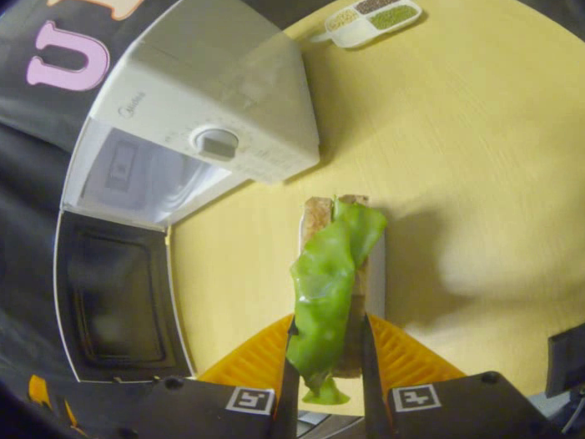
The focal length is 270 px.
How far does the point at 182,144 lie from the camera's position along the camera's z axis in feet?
0.757

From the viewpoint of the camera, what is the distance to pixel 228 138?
231 millimetres

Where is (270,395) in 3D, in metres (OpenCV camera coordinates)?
(-0.009, 0.062, 0.066)

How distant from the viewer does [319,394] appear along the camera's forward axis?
0.325 ft

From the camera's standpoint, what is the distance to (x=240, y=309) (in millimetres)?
366

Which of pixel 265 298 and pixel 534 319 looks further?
pixel 265 298

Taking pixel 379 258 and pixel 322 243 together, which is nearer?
pixel 322 243

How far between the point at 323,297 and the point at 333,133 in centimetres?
26.3

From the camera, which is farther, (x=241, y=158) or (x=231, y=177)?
(x=231, y=177)

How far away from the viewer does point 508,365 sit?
13.8cm

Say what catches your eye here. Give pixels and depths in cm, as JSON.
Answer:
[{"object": "sandwich", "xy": [330, 276], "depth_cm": 11.6}]

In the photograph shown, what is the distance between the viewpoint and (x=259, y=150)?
10.23 inches

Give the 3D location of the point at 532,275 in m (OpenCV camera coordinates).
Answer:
(0.193, 0.056, 0.150)

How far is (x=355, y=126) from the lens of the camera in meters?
0.298

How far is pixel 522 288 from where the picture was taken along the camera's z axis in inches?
6.01

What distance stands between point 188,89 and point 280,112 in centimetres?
10.9

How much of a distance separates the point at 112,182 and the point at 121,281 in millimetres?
217

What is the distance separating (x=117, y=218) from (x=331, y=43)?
523 millimetres
